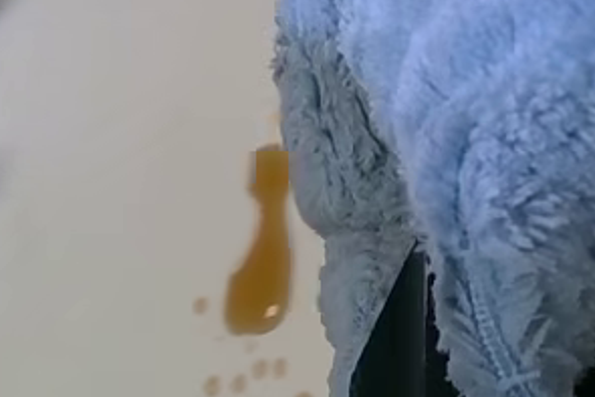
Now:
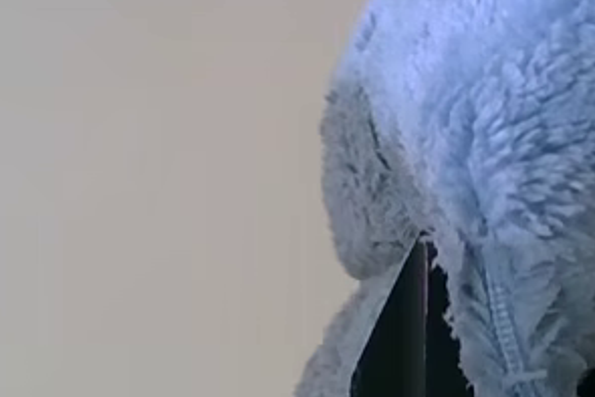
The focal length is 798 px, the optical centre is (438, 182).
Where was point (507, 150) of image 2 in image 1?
moved
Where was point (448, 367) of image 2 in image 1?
on the gripper
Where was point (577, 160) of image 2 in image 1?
moved
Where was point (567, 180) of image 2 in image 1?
moved
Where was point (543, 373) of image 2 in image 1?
moved
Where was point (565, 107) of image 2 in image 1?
moved
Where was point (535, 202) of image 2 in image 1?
moved
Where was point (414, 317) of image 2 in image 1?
on the gripper
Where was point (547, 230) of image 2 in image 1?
moved
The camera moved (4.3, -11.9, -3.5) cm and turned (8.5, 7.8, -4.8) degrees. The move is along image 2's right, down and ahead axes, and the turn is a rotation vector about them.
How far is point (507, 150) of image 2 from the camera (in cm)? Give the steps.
In image 1: it moved, so can't triangulate
Depth by eye ≈ 8.9 cm
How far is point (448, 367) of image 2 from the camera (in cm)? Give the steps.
In image 1: it moves with the camera, so can't triangulate
Depth by eye ≈ 8.8 cm
